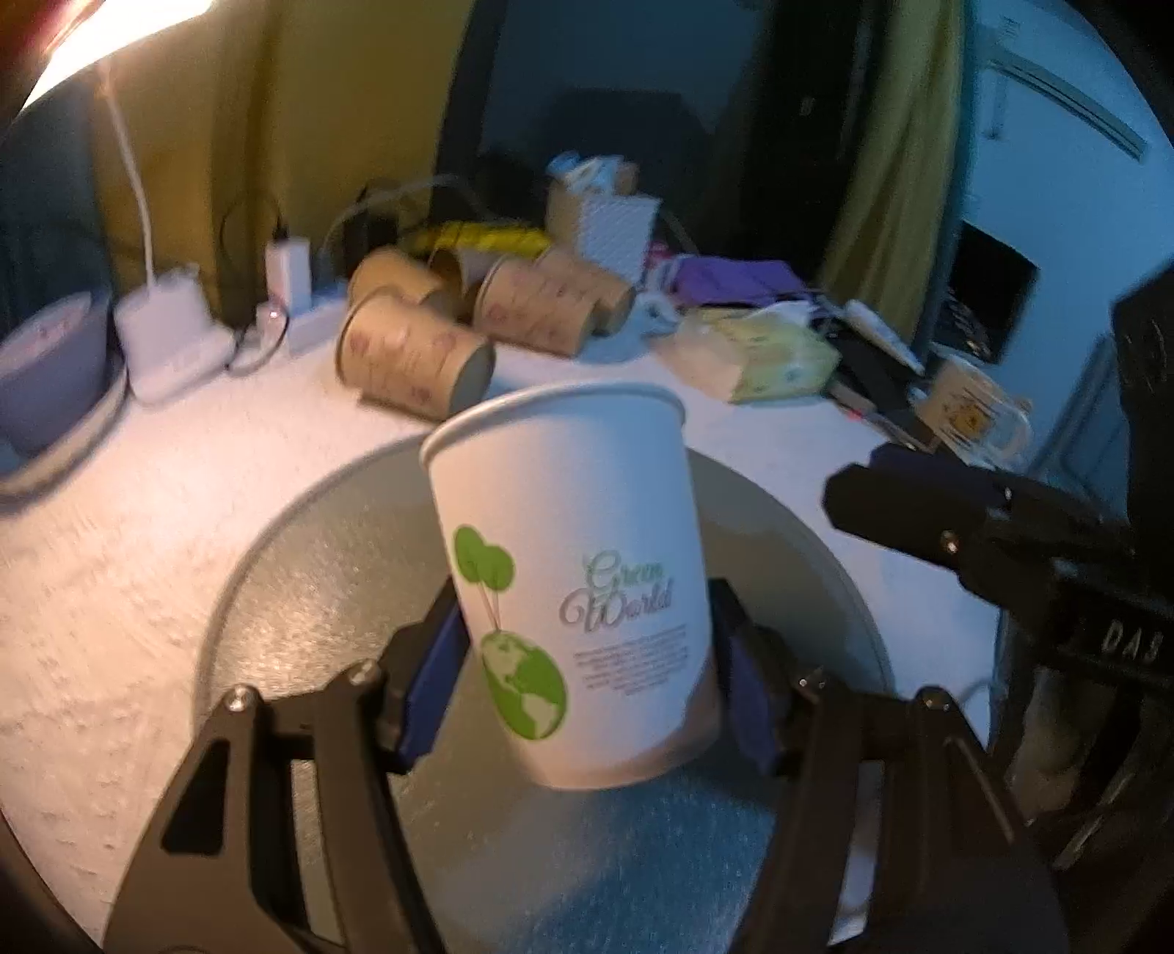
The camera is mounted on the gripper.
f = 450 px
When the round grey tray and the white paper cup are compared by distance to the camera, the closer is the white paper cup.
The white paper cup is approximately 5.5 cm in width.
